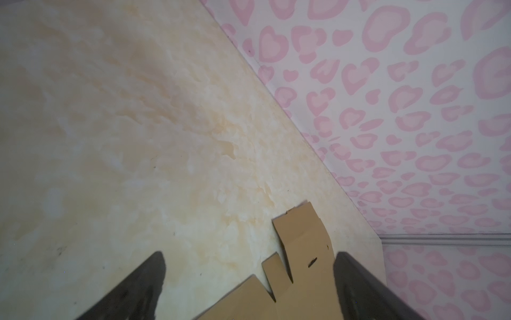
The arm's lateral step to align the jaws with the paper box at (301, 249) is 108 mm right.
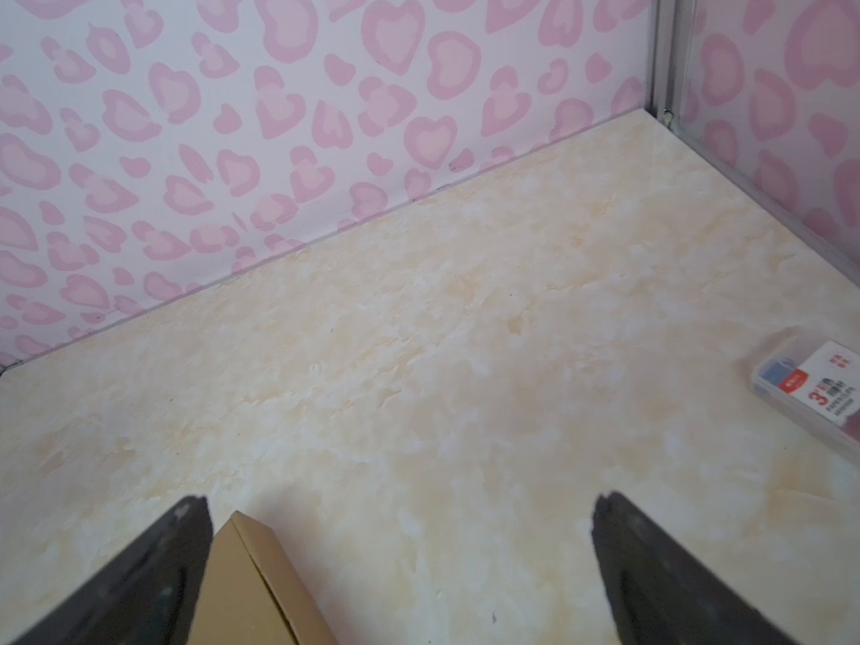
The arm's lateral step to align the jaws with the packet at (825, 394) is 263 mm right.
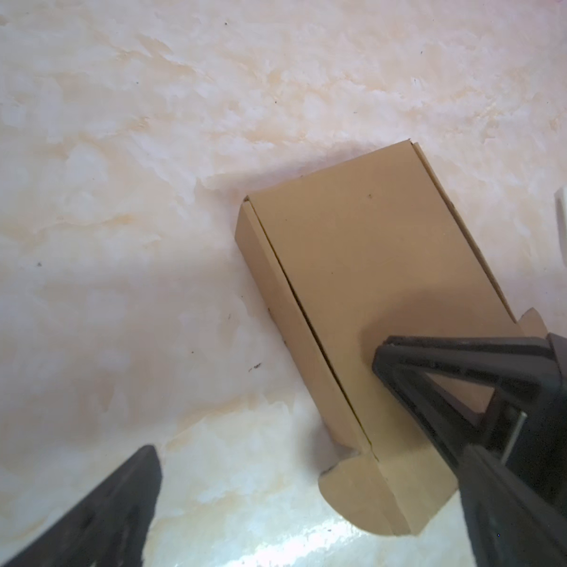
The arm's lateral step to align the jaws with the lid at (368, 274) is 41 mm right.
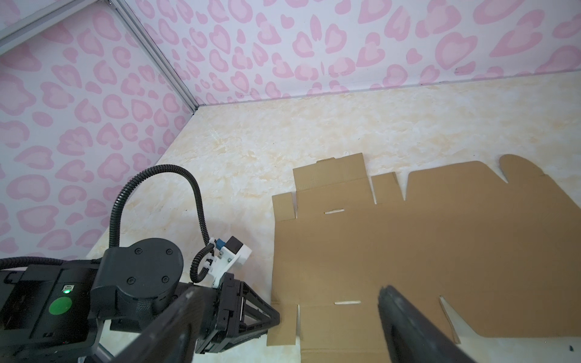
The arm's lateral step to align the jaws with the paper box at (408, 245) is 192 mm right.
